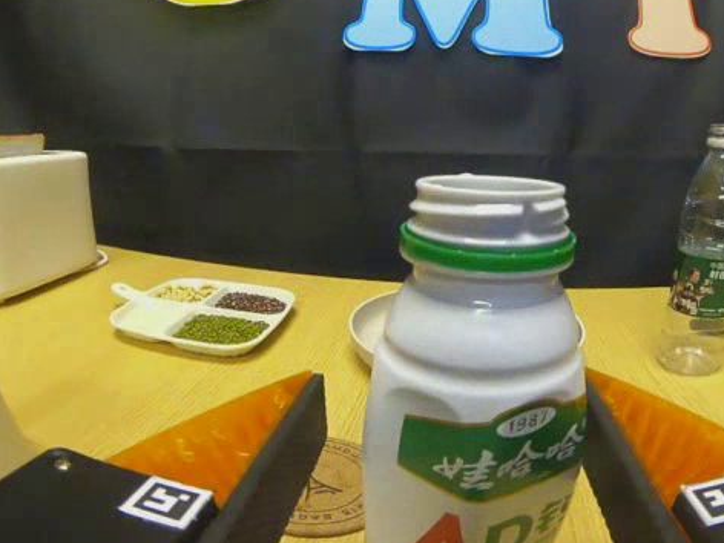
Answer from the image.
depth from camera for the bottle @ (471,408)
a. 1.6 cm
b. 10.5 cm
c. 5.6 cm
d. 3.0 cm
b.

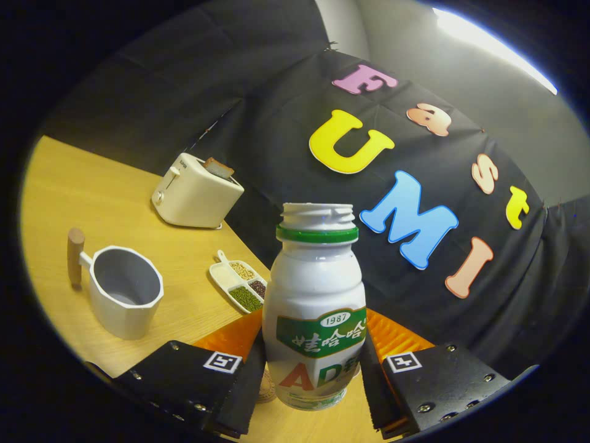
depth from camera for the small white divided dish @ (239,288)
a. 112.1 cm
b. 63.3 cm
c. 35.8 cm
c.

